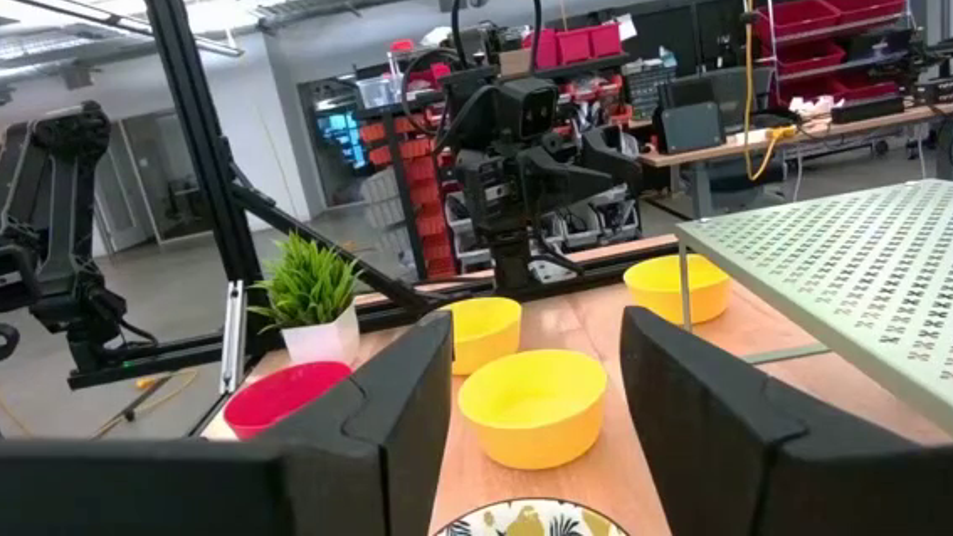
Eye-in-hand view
Question: Would a 70 cm advance of the TCP along its approach vector fall short of the yellow mini bowl @ (531, 399)?
[a] Yes [b] No
Answer: [b] No

Question: Using the camera on my hand, how far up or down is the yellow mini bowl @ (531, 399) from where I point?
[a] 24 cm up [b] 24 cm down
Answer: [b] 24 cm down

